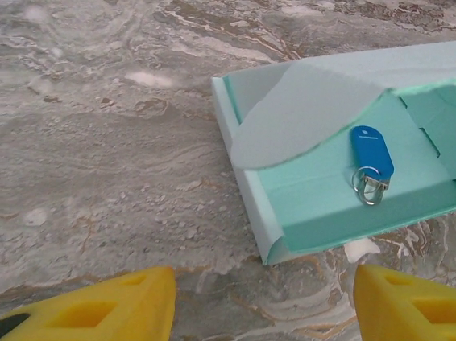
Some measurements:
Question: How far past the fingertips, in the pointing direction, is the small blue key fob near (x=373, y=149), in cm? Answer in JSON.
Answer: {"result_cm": 12.3}

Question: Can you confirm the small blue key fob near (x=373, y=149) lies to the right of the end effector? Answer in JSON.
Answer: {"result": true}

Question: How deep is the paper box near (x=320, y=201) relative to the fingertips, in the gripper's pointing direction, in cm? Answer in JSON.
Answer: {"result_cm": 9.7}

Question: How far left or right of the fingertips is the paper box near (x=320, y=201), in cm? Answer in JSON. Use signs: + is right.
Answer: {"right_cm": 3.5}

